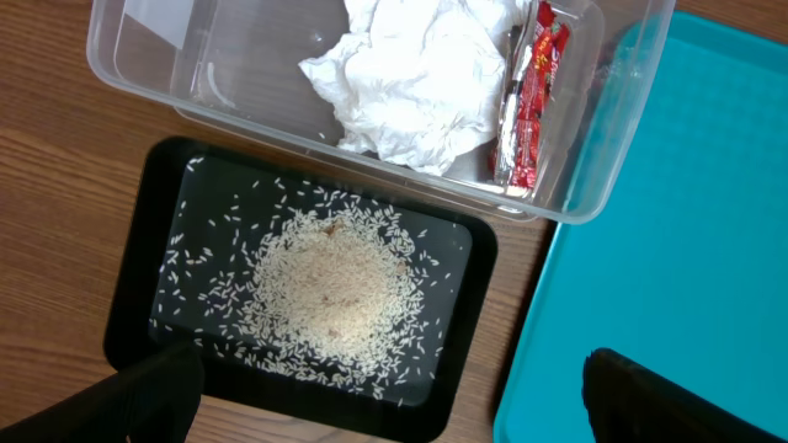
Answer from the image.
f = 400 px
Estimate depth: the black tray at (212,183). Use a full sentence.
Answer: In this image, the depth of the black tray at (212,183) is roughly 0.329 meters.
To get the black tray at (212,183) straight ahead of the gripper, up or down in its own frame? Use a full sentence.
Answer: In the tool frame, pointing straight at the black tray at (212,183) requires the gripper to move down.
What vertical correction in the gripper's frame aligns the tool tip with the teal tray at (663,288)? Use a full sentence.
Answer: The TCP, moving up or down in the gripper's own frame to center on the teal tray at (663,288), needs to go 0.132 meters down.
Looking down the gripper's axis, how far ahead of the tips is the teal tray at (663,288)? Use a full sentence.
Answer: Ignoring sideways offset, the teal tray at (663,288) is ahead of the fingertips along the gripper's pointing direction by 0.217 meters.
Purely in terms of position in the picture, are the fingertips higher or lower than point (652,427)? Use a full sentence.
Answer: The fingertips are higher in the picture.
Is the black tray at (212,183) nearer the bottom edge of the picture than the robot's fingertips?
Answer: No.
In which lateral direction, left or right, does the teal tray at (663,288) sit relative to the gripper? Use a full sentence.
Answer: Relative to the end effector, the teal tray at (663,288) falls on the right.
